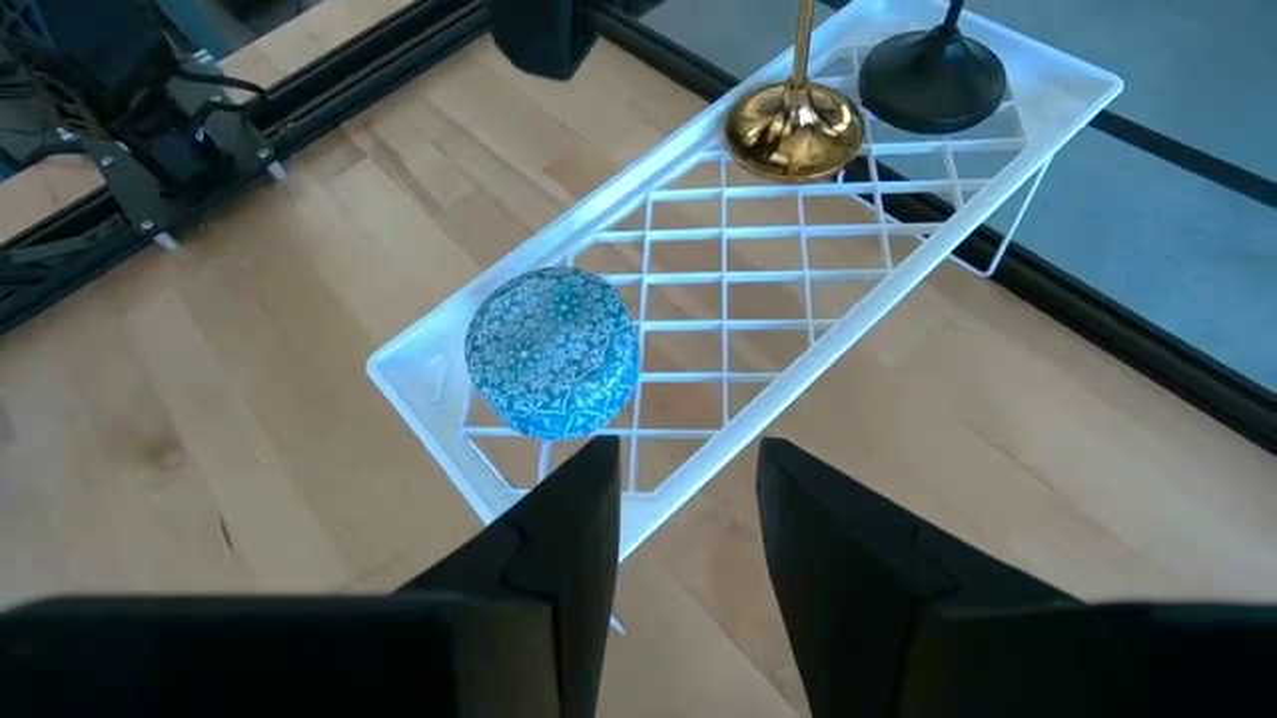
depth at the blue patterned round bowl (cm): 22.9
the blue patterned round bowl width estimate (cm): 6.2
